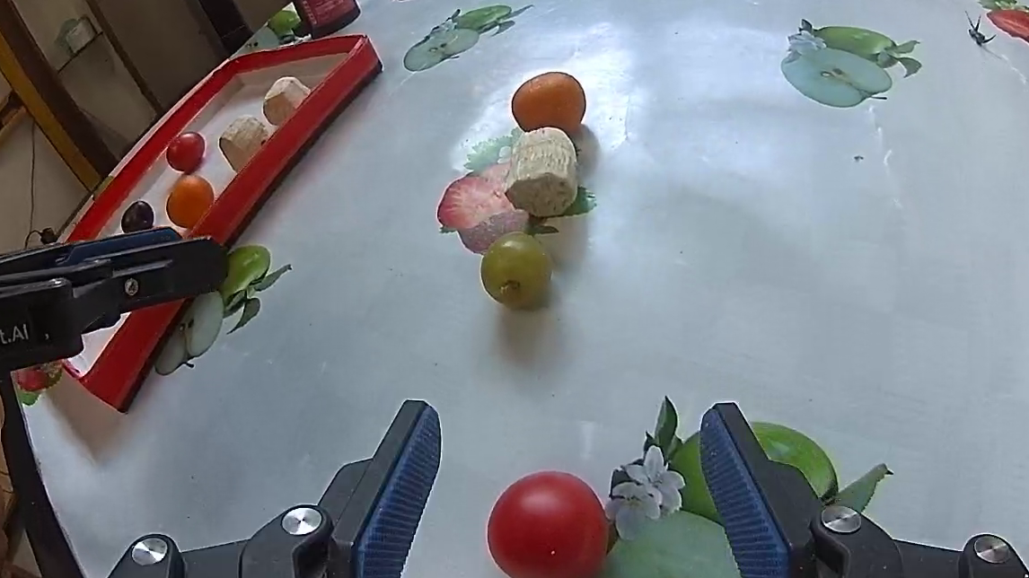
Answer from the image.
I need to know whether the beige chunk at (540, 188) is narrow enough for fingers that open to 1 centimeter. Is it? Yes or no? Answer: no
Tell me whether the orange at (549, 99) needs to go down or up in the image to reach the red tomato at (544, 524). Answer: down
The direction from the orange at (549, 99) to the beige chunk at (540, 188) in the image: down or up? Answer: down
With respect to the camera, is the red tomato at (544, 524) moved farther or closer when it's brought to the orange at (549, 99)? Answer: farther
If the robot picked up the red tomato at (544, 524) and carried it to the beige chunk at (540, 188), would that object end up farther from the camera or closer to it than where it started? Answer: farther
